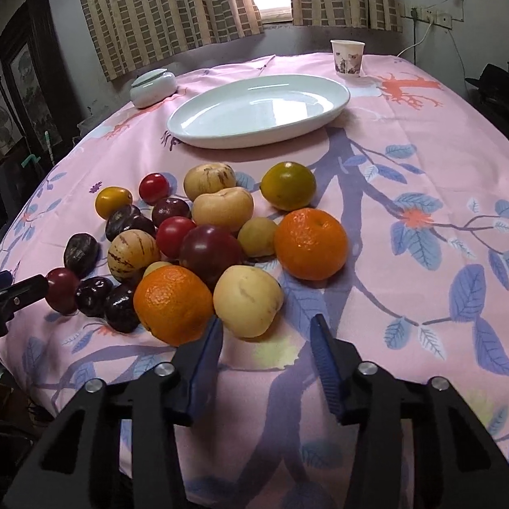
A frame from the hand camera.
Which is farther away in this picture, the pale yellow fruit near column 248, row 298 or the big dark fruit near column 92, row 292? the big dark fruit
From the small red fruit near column 153, row 187, how far is the pale yellow fruit near column 248, row 298? Report lengths in millimeters. No need to be exact. 173 mm
how wide would u say the pale yellow fruit near column 248, row 298 is
Report lengths in millimeters. No need to be exact. 34 mm
What's the camera depth reading for the small red fruit near column 153, row 187? Report lengths in millimeters. No need to be exact. 224 mm
